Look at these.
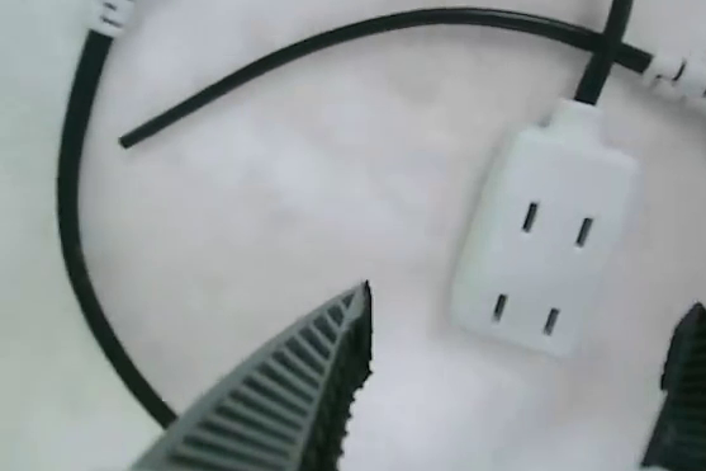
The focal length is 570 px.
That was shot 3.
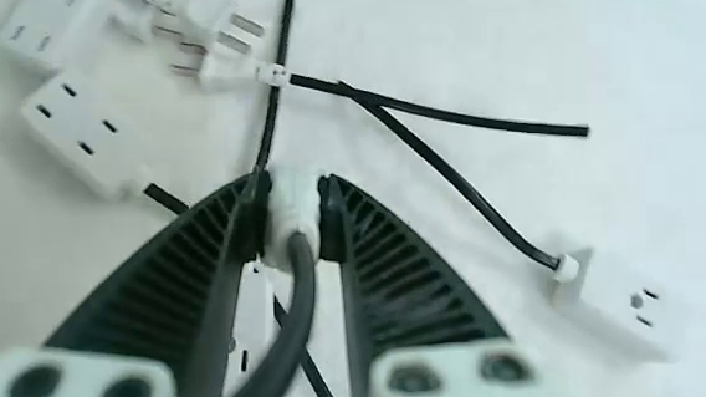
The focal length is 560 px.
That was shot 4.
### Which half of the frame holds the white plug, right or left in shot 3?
Right.

